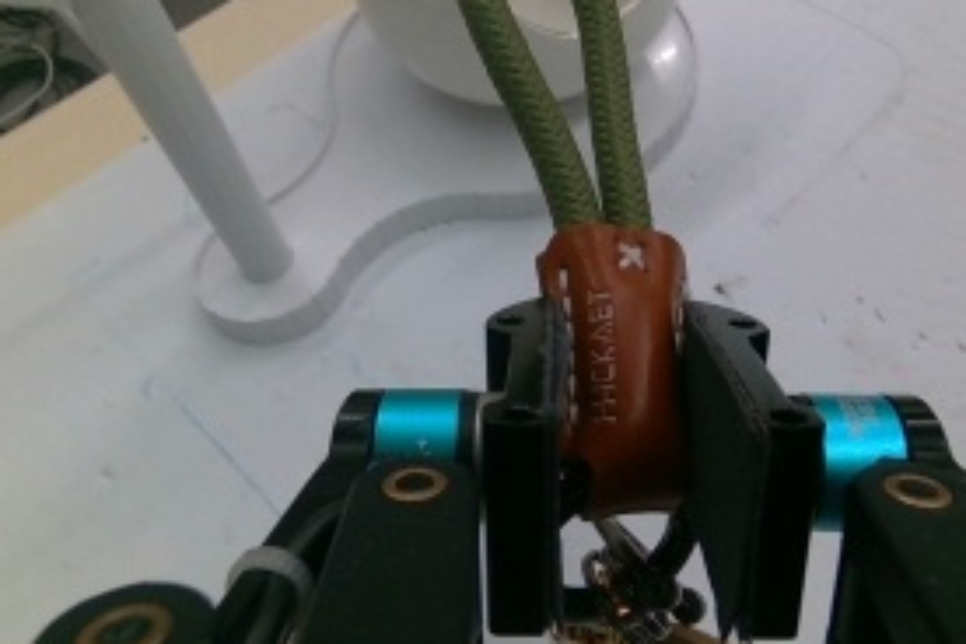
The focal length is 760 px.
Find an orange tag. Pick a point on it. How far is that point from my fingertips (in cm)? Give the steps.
Where the fingertips would meet: at (611, 379), depth ~ 11.4 cm
Orange tag: at (610, 267), depth ~ 9.4 cm
Ahead = object depth - fingertip depth = 9.4 - 11.4 = -2.0 cm
Right of the fingertips ~ -0.2 cm
Down from the fingertips ~ -1.5 cm
Straight-line distance = sqrt(ahead**2 + right**2 + down**2) = sqrt((-2.0)**2 + (-0.2)**2 + (-1.5)**2) = 2.5 cm
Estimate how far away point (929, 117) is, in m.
0.334
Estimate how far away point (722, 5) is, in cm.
37.8
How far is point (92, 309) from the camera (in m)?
0.304
